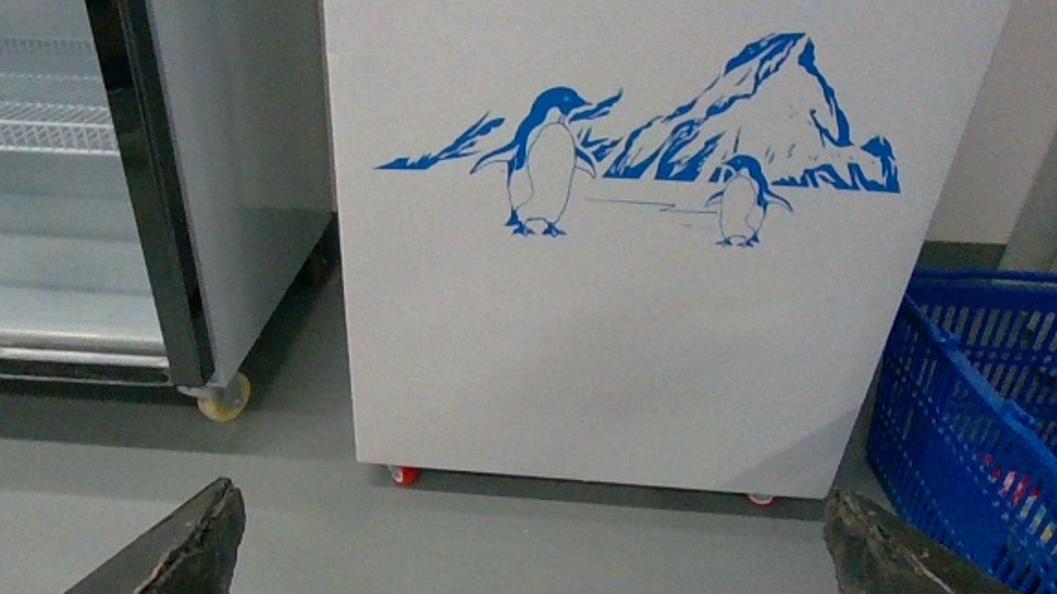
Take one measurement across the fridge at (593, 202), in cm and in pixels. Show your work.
True span ≈ 49.5 cm
Edge pixels: (337, 202), (936, 202)
Apparent span = 936 − 337 = 599 px
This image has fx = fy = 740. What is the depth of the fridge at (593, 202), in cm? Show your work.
Depth = focal length × true span / apparent span = 740 × 49.5 / 599 = 61.2 cm
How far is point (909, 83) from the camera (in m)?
0.543
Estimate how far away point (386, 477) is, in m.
0.836
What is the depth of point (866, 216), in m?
0.596
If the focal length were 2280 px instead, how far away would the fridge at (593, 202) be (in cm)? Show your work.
Depth = focal length × true span / apparent span = 2280 × 49.5 / 599 = 188.4 cm
